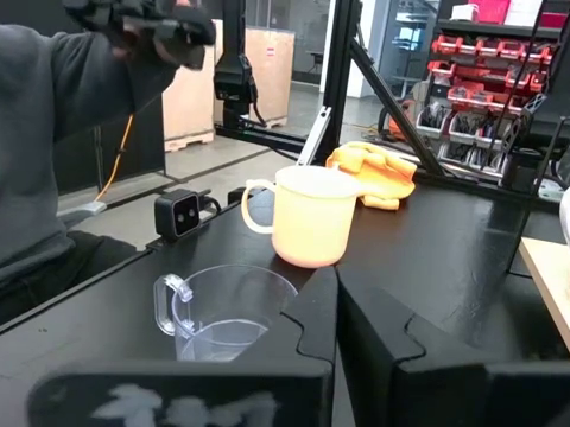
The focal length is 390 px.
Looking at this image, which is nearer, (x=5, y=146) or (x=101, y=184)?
(x=5, y=146)

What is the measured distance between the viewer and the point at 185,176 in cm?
310.4

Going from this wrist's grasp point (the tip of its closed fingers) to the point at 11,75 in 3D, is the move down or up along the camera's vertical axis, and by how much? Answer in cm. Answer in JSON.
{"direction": "up", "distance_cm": 22.2}

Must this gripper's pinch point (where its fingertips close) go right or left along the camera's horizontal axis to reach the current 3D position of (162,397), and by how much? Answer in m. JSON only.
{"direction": "left", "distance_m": 0.025}

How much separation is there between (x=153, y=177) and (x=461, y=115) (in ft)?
7.282

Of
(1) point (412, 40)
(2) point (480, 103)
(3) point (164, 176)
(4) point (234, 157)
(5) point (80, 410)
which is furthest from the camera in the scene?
(1) point (412, 40)

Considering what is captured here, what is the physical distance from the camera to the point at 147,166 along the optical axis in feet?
9.873

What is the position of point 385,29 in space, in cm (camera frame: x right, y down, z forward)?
(113.5, -208.6, 430.7)

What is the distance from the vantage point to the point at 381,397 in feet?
0.213

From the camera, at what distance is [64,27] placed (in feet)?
7.210

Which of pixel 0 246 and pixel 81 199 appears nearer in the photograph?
pixel 0 246

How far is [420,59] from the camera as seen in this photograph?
4.224m

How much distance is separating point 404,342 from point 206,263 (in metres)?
0.359

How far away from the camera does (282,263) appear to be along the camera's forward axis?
41.8 centimetres

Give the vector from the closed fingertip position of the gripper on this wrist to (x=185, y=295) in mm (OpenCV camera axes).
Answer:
(-74, 31, 127)

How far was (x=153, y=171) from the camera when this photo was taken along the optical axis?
3065 mm

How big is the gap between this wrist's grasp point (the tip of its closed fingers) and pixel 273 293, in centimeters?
15.0

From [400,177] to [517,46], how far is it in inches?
75.99

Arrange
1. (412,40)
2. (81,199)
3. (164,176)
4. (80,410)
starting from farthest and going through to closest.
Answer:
(412,40) → (164,176) → (81,199) → (80,410)

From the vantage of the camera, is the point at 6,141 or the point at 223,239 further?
the point at 6,141

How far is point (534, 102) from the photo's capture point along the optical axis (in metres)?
0.613

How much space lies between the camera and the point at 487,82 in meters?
2.119

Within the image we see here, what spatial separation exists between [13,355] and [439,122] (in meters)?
2.323

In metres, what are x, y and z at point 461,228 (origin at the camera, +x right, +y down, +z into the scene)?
(0.252, 0.021, 0.541)

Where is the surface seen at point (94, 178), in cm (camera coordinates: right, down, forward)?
(-128.7, -23.6, 262.9)

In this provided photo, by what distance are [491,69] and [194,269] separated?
2.262m

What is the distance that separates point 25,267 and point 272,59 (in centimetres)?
349.3
